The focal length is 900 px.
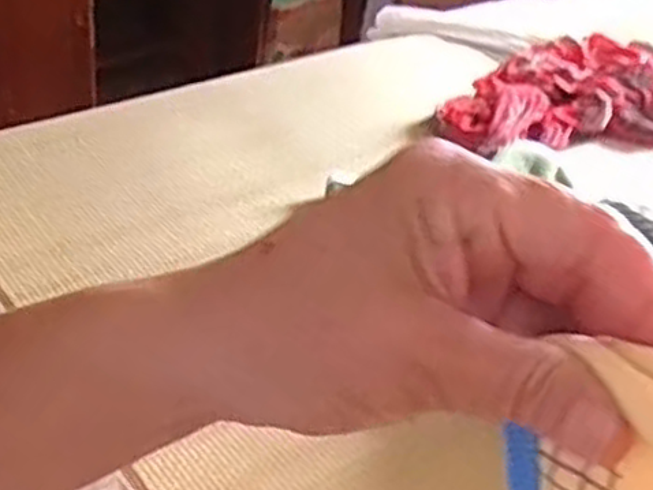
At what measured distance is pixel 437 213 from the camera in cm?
22.8

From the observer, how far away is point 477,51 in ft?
4.599

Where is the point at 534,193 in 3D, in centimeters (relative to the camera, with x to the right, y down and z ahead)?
(5.0, -1.2, 22.5)

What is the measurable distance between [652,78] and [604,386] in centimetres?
108.7

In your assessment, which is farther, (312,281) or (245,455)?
(245,455)

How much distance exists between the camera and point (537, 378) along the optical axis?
0.735ft

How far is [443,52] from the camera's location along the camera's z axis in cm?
138.4

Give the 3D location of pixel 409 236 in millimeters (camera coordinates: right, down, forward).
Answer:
(20, -2, 226)

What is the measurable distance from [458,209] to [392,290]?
2.6 centimetres

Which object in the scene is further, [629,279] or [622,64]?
[622,64]

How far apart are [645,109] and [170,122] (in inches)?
23.31

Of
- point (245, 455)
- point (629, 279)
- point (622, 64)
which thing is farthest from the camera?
point (622, 64)

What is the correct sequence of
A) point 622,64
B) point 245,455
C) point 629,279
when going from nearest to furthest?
point 629,279 < point 245,455 < point 622,64

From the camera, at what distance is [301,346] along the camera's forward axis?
226mm

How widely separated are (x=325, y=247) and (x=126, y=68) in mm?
1648

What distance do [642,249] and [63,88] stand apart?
1.616 metres

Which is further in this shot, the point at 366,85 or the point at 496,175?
the point at 366,85

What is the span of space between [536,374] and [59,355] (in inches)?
5.09

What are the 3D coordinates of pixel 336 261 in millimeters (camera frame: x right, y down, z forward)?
(2, 4, 224)

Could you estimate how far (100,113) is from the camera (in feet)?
3.520

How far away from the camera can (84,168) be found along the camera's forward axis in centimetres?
101.0

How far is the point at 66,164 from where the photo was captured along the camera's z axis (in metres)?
1.002

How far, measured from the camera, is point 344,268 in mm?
223
